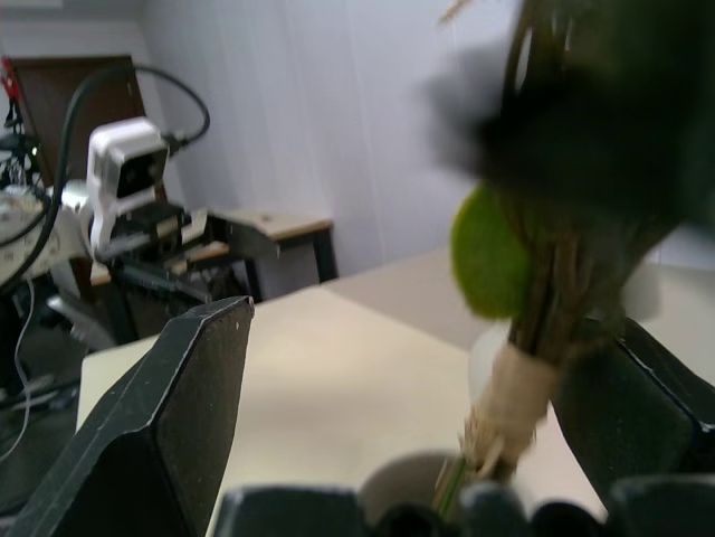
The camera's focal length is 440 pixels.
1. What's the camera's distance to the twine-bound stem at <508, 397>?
8.1 centimeters.
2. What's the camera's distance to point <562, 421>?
8.4 centimeters.
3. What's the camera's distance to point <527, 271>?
7.6 centimeters.
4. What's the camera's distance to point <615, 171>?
6.7 centimeters.
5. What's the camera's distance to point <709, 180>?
6.4 centimeters.
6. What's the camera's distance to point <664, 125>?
6.3 centimeters.
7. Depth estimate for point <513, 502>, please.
5.4 centimeters.
